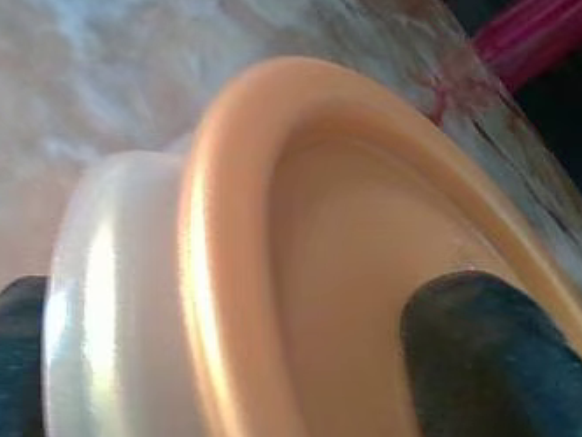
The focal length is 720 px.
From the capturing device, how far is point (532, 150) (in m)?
0.599

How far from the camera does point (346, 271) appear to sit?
112 mm

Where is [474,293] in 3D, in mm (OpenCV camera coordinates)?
(24, 10, 98)

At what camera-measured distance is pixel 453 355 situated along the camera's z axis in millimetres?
88

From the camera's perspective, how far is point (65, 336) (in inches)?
2.74

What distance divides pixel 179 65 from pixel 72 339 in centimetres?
16.9

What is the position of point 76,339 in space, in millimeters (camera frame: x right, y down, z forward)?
(-21, 12, 68)

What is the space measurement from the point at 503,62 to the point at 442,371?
25.87 inches

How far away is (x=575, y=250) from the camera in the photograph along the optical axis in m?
0.514

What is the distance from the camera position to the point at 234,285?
0.069 m

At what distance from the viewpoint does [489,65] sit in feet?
2.188

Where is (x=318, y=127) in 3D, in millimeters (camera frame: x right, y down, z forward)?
(4, -14, 115)

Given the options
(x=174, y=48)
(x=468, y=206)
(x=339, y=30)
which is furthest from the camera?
(x=339, y=30)

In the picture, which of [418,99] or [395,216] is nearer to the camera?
[395,216]

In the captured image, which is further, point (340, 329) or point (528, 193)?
point (528, 193)

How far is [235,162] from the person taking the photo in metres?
0.083

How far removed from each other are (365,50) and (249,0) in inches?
4.20

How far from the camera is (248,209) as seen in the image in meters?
0.079

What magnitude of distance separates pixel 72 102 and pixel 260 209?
0.362ft

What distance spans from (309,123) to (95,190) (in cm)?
3.6

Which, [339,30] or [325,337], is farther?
[339,30]

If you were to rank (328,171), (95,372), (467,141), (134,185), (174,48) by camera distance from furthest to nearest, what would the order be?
(467,141) > (174,48) > (328,171) > (134,185) > (95,372)

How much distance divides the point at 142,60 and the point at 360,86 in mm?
99
